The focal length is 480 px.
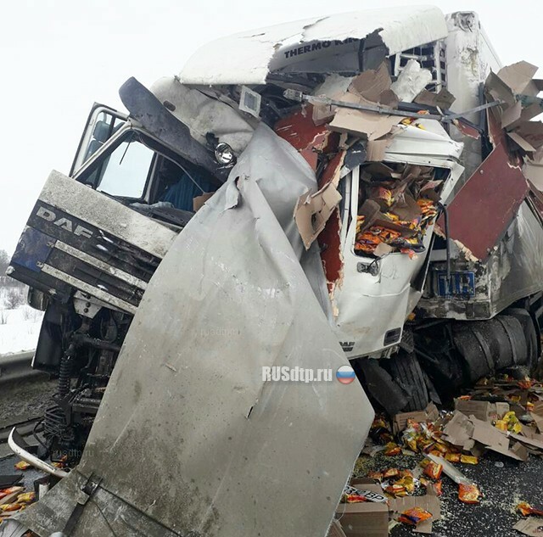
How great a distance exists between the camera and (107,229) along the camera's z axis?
2738 mm

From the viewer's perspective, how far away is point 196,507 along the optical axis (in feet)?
6.55

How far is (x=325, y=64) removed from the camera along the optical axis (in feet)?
10.4

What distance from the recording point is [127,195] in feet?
12.4

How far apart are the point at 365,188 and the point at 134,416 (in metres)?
1.97

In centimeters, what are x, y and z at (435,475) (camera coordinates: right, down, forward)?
(105, 132, 308)

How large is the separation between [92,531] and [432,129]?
10.3 feet

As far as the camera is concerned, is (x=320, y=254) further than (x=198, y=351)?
Yes

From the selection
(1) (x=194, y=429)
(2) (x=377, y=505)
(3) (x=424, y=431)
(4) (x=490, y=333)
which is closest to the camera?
(1) (x=194, y=429)

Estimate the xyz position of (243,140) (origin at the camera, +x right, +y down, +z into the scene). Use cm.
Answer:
(-20, -89, 334)

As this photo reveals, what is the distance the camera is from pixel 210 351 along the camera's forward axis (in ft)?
7.06

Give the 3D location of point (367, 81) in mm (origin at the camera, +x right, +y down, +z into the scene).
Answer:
(626, -1218, 3131)

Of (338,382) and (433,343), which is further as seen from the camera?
(433,343)

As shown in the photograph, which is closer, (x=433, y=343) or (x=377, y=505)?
(x=377, y=505)

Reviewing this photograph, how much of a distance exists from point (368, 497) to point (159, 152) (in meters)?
2.59

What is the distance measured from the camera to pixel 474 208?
394 centimetres

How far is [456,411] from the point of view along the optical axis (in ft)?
12.7

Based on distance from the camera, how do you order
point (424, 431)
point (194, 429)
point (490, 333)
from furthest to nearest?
point (490, 333)
point (424, 431)
point (194, 429)

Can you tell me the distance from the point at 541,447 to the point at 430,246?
1.60 meters

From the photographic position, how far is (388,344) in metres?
3.15

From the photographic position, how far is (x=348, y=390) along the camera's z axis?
207 cm

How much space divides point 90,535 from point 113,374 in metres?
0.68

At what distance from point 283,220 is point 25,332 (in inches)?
404
